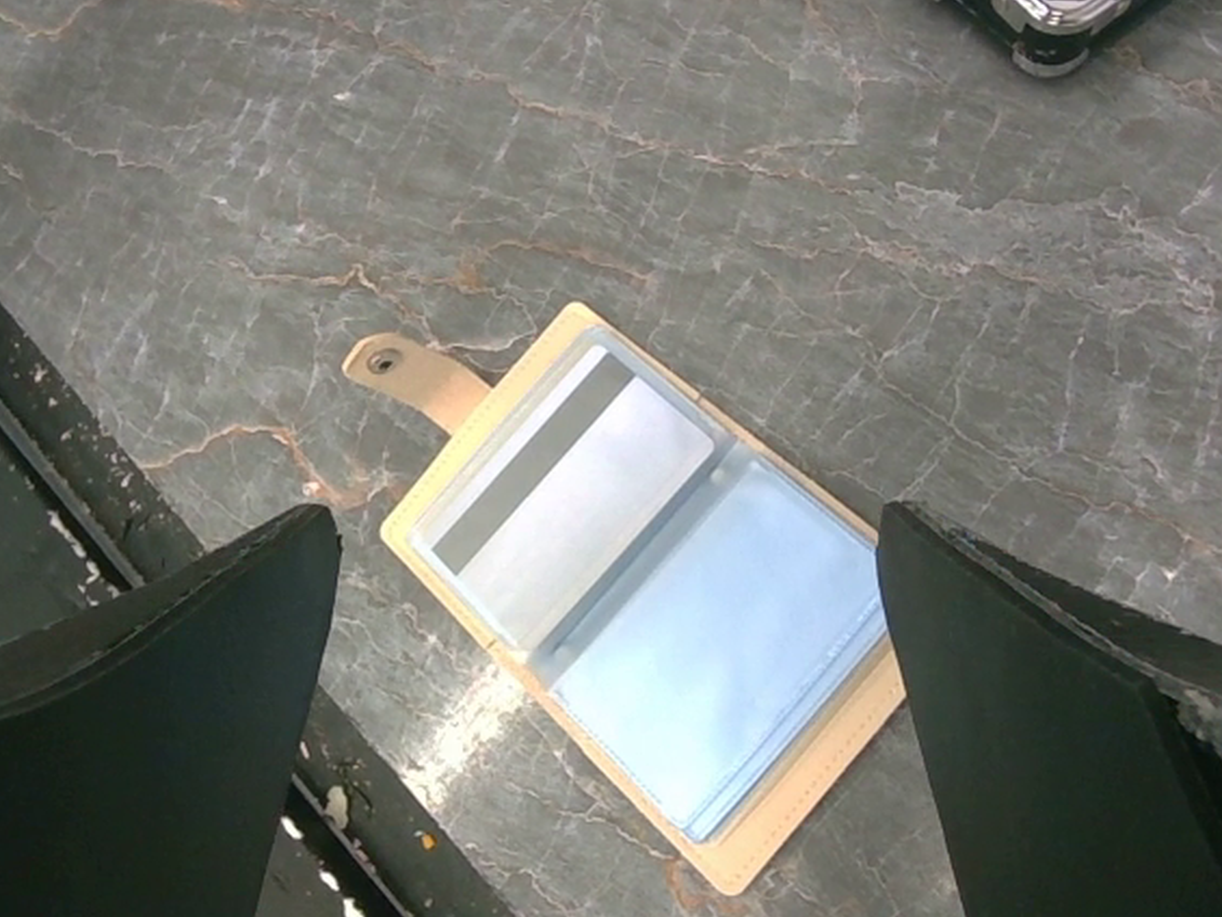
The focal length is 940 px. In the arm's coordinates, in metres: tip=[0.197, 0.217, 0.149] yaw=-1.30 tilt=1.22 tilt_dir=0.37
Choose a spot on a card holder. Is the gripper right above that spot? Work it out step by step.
Card holder: pixel (641, 561)
Where the gripper would land: (733, 612)
Gap right in the image ≈ -0.026 m
Gap up in the image ≈ 0.017 m
Image right, in the arm's axes = (cos(yaw), sin(yaw)) = (cos(-1.30), sin(-1.30)) = (0.267, -0.964)
Image up, in the arm's axes = (-sin(yaw), cos(yaw)) = (0.964, 0.267)
Move = gap right × image right + gap up × image up = -0.026 × (0.267, -0.964) + 0.017 × (0.964, 0.267) = (0.009, 0.030) m
Target = tip + move = (0.197, 0.217) + (0.009, 0.030) = (0.206, 0.247) m
Distance to move = √(0.009² + 0.030²) = 0.031 m
Lined up (within 0.02 m)? 0.031 ≥ 0.02, so no
